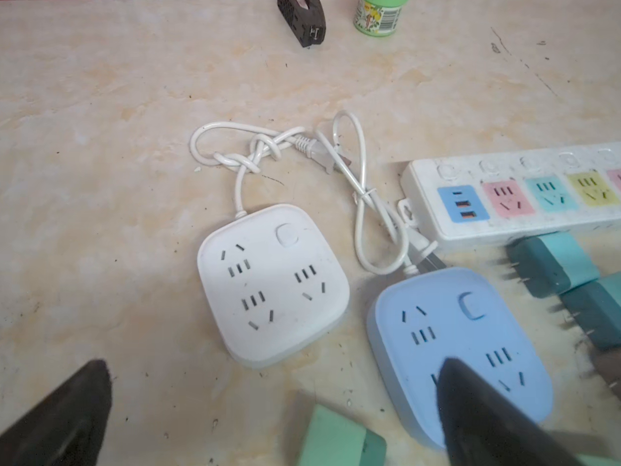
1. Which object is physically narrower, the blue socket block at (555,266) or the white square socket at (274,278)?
blue socket block
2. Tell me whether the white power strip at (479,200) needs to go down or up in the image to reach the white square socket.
down
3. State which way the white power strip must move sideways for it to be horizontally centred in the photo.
left
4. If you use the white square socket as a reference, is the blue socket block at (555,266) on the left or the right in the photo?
right
